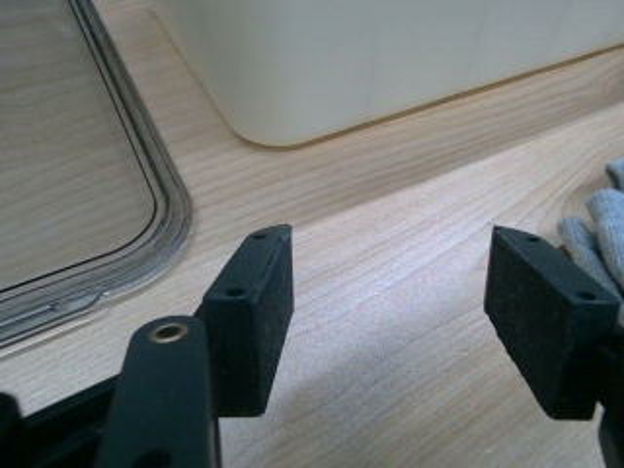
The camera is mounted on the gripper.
depth gap the spot at pixel (180, 30) vs the spot at pixel (314, 114) - 37mm
depth gap the spot at pixel (127, 135) vs the spot at pixel (182, 236) - 38mm
depth gap the spot at pixel (496, 20) vs the spot at pixel (373, 28) - 25mm
sensor-to-spot at pixel (41, 225) distance - 160mm
d(the spot at pixel (314, 114), the spot at pixel (127, 135)) - 84mm
